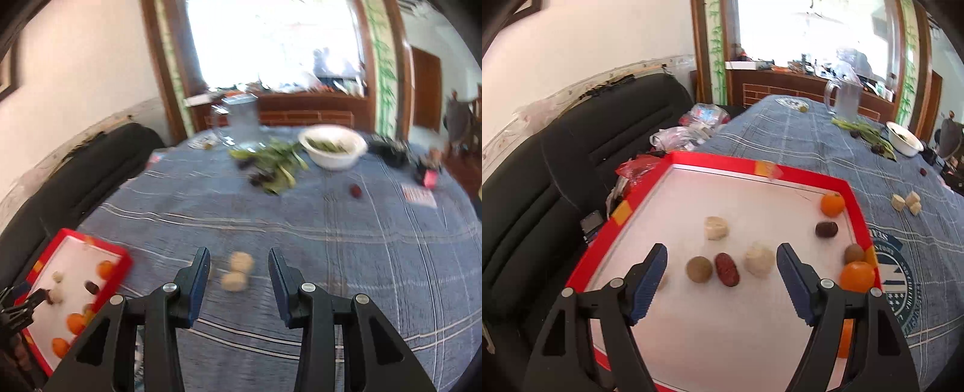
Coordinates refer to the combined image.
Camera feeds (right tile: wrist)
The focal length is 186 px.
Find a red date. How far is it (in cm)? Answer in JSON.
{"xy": [728, 269], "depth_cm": 14.1}
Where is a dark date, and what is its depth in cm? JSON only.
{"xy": [826, 228], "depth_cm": 17.2}
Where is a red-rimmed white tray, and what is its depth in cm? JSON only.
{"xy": [722, 159], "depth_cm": 25.1}
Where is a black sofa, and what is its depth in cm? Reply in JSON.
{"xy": [571, 181], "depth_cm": 57.3}
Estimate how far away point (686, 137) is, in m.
0.778
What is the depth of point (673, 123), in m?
1.033
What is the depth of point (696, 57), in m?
1.112
